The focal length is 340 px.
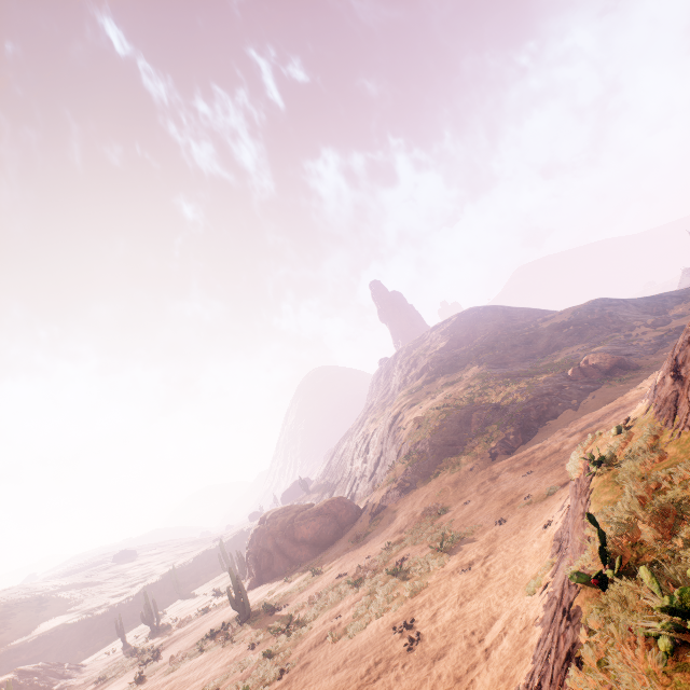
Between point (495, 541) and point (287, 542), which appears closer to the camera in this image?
point (495, 541)

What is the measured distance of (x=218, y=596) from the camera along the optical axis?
3522 centimetres

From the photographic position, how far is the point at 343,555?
23.7 m

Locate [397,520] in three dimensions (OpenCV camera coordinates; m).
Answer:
(3.68, 12.32, 24.27)

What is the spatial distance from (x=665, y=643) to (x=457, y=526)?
16552 millimetres

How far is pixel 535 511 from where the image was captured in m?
13.8

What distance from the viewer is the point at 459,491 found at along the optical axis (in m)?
23.3

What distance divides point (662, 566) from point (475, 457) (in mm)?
26263

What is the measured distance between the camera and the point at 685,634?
2508 millimetres

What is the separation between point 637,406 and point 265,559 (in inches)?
1192

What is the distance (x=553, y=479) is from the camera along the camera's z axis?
16.6 metres

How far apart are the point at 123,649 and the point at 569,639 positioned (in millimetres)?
47134

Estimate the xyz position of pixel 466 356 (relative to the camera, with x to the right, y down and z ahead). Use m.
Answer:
(21.25, 1.98, 60.44)

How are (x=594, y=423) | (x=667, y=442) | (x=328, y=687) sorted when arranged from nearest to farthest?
(x=667, y=442)
(x=328, y=687)
(x=594, y=423)

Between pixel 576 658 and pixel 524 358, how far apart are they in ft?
178

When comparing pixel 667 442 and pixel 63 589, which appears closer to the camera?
pixel 667 442

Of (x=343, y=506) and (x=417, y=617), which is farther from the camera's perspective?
(x=343, y=506)

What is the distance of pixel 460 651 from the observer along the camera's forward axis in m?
8.16

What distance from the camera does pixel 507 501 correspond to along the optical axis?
16.9 meters

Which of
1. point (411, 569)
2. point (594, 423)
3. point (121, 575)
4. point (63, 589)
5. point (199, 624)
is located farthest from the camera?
point (121, 575)

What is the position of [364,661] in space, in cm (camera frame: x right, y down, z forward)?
(57, 909, 991)

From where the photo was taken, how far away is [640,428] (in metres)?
7.06

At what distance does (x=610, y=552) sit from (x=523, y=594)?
665 cm
